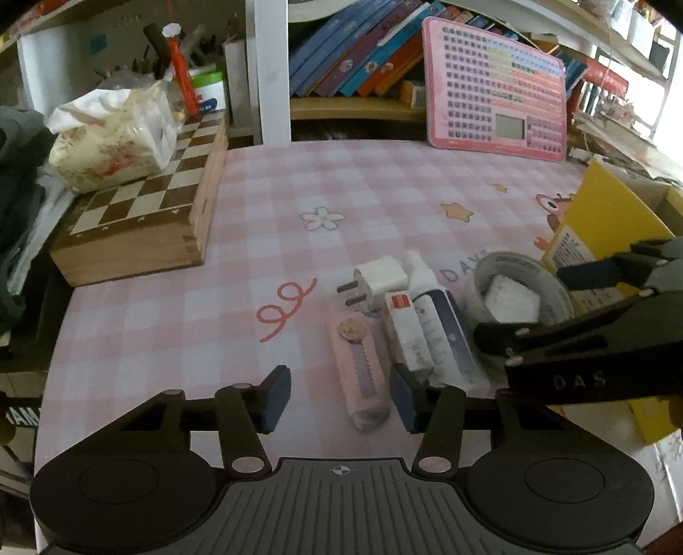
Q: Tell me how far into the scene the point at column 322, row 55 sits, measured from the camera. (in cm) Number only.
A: 38.4
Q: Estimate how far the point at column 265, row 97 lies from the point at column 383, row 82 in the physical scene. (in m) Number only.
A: 0.205
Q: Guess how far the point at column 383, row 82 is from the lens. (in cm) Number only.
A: 43.0
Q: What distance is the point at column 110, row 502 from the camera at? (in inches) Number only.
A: 1.5
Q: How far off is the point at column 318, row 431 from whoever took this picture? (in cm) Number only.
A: 16.6
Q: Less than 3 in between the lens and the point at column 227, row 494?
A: yes
